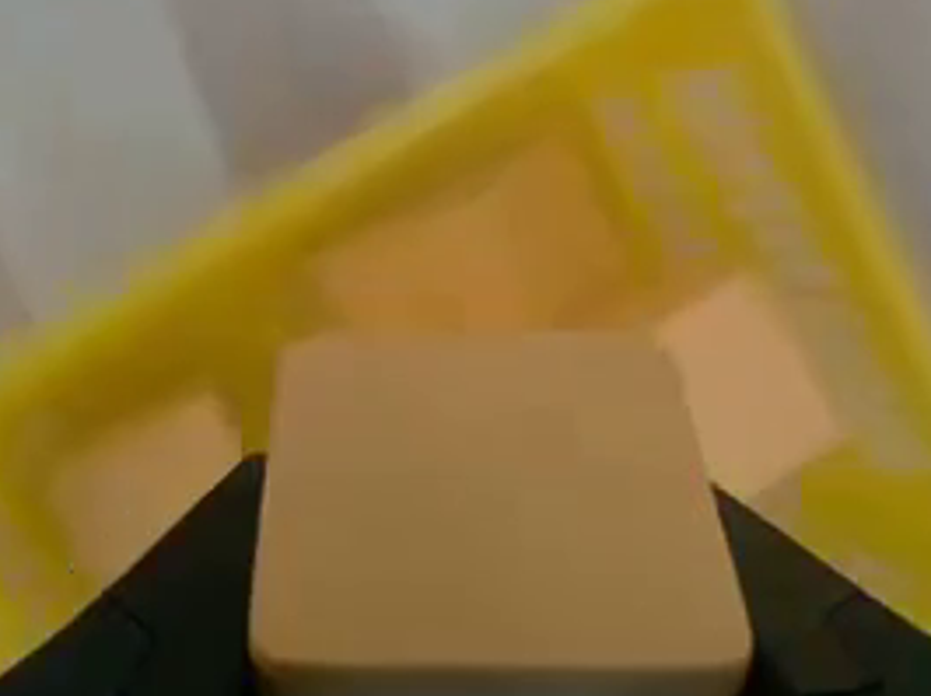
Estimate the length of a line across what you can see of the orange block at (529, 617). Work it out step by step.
Real size ≈ 3.1 cm
Endpoints: (250, 625), (746, 612)
Size in the image = √((746 - 250)² + (625 - 612)²) = 496 px
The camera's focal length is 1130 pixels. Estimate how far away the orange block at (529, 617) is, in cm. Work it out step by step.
Distance from the camera = focal length × real size / size in the image = 1130 × 3.1 / 496 = 7.1 cm
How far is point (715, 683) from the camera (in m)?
0.067
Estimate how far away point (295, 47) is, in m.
0.205
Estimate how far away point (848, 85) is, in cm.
22.0
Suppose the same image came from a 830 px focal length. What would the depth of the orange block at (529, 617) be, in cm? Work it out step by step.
Distance from the camera = focal length × real size / size in the image = 830 × 3.1 / 496 = 5.2 cm
